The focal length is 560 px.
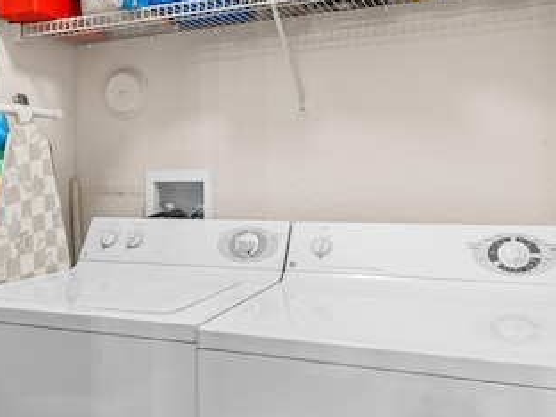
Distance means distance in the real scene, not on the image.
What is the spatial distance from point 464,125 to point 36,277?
4.80ft

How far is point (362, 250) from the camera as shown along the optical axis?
1.66 metres

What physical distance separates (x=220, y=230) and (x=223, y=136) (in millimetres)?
418

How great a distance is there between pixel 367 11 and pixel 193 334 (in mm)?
1254

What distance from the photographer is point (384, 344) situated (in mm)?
1053

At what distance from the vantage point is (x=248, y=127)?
80.5 inches

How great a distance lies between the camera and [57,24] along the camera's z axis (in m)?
1.92

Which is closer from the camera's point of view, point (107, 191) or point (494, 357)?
point (494, 357)

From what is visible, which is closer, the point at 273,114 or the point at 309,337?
the point at 309,337

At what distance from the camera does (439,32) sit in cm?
181

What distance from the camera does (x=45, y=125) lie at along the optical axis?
7.01ft

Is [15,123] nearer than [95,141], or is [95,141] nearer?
[15,123]

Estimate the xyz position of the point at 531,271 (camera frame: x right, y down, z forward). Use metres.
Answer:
(0.65, 0.16, 1.50)

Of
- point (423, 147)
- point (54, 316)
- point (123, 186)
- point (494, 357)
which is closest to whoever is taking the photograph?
point (494, 357)

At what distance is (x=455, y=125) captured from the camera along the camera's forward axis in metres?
1.80

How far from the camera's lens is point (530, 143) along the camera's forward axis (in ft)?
5.68

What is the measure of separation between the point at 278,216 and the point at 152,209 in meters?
0.51

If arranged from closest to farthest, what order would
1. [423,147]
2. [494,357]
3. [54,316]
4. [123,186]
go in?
[494,357] < [54,316] < [423,147] < [123,186]

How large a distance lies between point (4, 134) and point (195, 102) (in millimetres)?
681

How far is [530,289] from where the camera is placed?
1485 millimetres

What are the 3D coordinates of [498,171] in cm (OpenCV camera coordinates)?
(67, -11, 176)

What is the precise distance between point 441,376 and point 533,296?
1.95 ft

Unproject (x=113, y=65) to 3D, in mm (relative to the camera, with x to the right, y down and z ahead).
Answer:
(-673, -585, 2235)
